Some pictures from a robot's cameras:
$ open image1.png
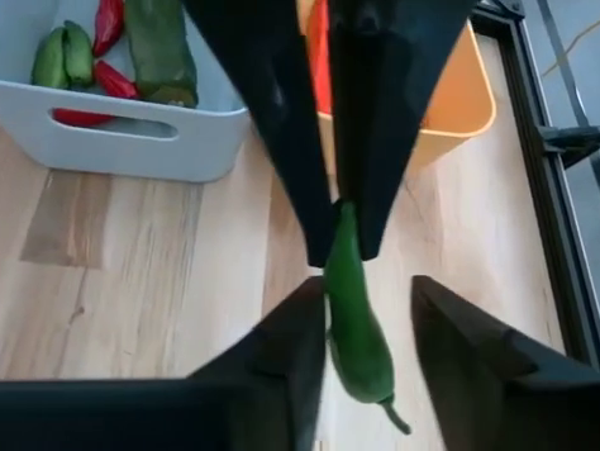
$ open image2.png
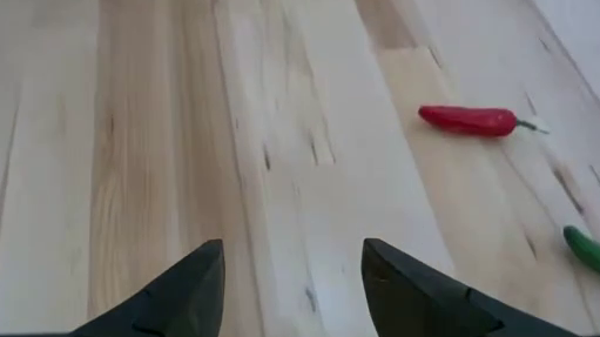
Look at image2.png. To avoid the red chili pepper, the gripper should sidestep left.
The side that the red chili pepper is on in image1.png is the left.
